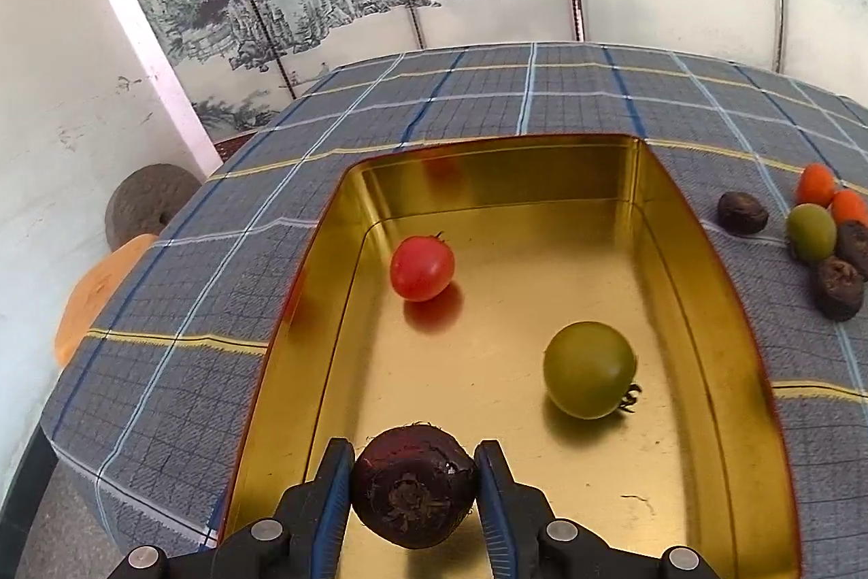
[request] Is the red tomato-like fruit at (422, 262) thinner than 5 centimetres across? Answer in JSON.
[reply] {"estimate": true}
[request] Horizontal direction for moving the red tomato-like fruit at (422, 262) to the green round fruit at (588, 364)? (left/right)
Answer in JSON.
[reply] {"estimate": "right"}
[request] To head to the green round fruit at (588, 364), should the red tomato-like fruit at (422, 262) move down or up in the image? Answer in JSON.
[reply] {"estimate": "down"}
